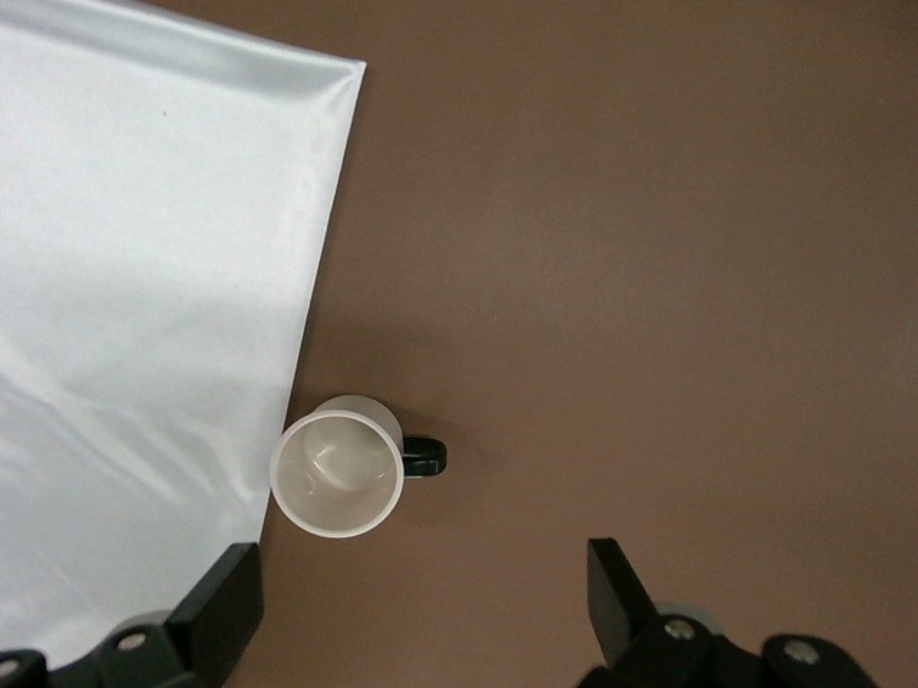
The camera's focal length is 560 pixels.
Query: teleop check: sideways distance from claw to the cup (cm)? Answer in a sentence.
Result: Seen from the wrist camera, the cup is offset from the fingertips by 8.9 centimetres left.
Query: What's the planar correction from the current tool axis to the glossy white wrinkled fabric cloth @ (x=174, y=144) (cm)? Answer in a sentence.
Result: Before approaching the glossy white wrinkled fabric cloth, the arm must first move 22.2 centimetres left and 19.1 centimetres up.
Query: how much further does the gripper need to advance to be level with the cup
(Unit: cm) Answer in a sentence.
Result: The remaining forward travel before the fingers are even with the cup is 30.5 centimetres.
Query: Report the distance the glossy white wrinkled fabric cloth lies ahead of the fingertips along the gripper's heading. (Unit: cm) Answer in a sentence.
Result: Along the tool axis, the glossy white wrinkled fabric cloth sits beyond the tool tip by 31.3 centimetres.
